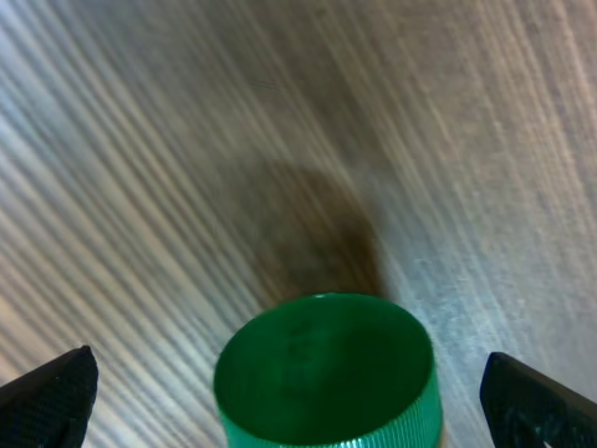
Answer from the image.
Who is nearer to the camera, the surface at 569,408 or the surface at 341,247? surface at 569,408
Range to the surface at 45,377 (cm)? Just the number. 7.6
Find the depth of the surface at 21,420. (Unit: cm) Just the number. 6.9
